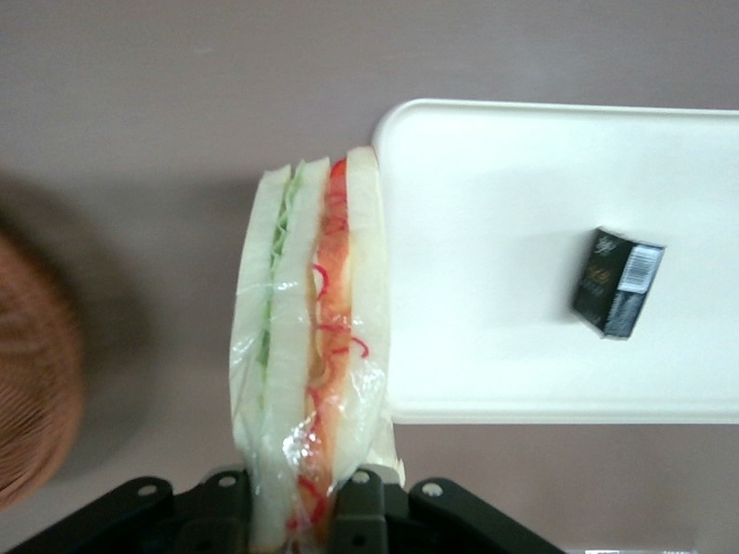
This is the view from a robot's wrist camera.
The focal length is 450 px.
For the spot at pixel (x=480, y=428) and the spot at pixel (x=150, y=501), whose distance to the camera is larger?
I think the spot at pixel (x=480, y=428).
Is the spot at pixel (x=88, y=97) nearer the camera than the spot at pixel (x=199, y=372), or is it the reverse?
It looks like the spot at pixel (x=88, y=97) is nearer.
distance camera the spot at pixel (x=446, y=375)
I'd say 15.2 inches.
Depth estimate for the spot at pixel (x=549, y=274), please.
Approximately 14.2 inches.
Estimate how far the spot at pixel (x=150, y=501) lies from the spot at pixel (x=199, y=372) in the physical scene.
Roughly 11.9 inches.
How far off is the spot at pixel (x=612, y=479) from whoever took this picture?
The spot at pixel (x=612, y=479) sits about 16.8 inches away.
